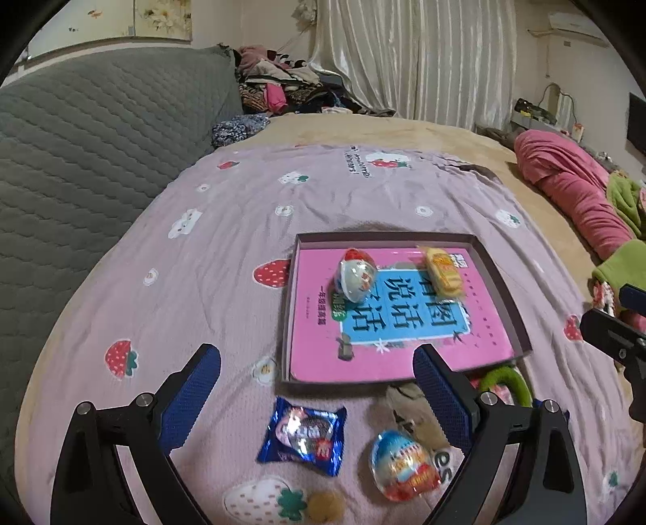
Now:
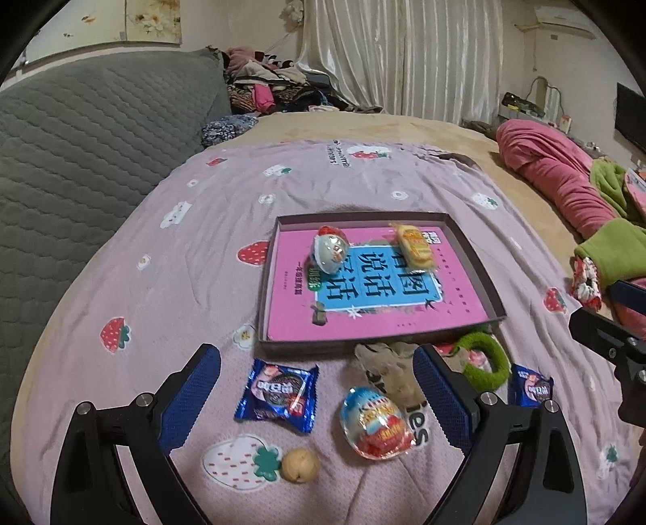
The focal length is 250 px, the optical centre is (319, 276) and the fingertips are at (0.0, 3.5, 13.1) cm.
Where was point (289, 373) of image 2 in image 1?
[315, 416]
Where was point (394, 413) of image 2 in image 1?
[425, 460]
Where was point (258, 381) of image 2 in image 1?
[283, 425]
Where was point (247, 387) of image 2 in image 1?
[269, 428]
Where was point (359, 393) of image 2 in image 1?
[390, 439]
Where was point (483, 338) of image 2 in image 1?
[508, 373]
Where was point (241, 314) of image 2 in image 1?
[260, 344]
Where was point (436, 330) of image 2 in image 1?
[465, 368]
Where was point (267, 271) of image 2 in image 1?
[289, 296]
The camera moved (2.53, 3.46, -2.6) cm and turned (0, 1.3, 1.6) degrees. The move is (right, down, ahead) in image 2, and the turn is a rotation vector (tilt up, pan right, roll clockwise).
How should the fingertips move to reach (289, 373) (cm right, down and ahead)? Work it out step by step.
In image 1: (315, 416)
Lens distortion: too large to triangulate
Estimated depth ≈ 23.3 cm
Right of the camera ≈ -3.0 cm
Down from the camera ≈ 9.6 cm
From the fingertips = (right, down, depth) - fingertips = (-3.0, 9.6, 23.3) - (0.0, 3.5, 13.1) = (-3.0, 6.1, 10.2) cm
Is that point where the fingertips would close? no
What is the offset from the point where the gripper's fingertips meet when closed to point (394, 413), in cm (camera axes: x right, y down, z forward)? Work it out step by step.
In image 1: (425, 460)
Lens distortion: too large to triangulate
Estimated depth ≈ 17.8 cm
Right of the camera ≈ 6.3 cm
Down from the camera ≈ 11.4 cm
From the fingertips = (right, down, depth) - fingertips = (6.3, 11.4, 17.8) - (0.0, 3.5, 13.1) = (6.3, 7.9, 4.7) cm
Is that point where the fingertips would close? no
